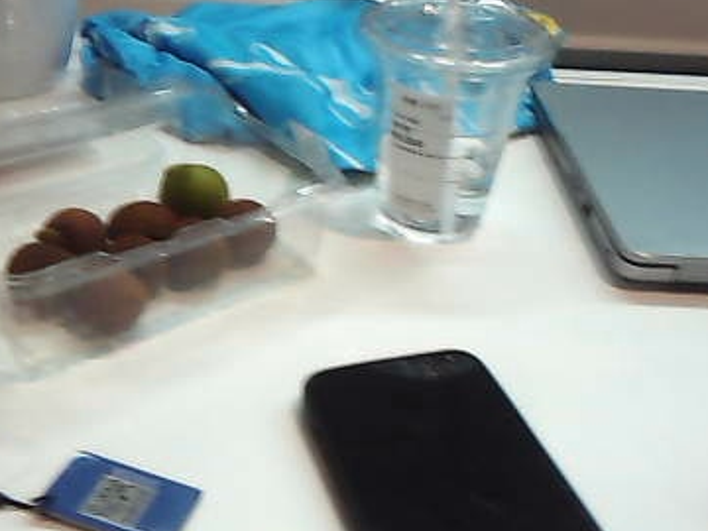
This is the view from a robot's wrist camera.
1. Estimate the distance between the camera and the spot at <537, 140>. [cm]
59.5
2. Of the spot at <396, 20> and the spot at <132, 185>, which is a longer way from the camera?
spot at <132, 185>
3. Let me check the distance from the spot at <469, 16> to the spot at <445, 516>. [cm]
24.4
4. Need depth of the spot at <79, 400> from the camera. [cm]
35.1
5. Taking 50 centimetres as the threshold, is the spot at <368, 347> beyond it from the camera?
Nope
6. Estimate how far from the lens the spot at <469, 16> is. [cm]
43.4
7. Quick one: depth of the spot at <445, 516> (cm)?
30.5
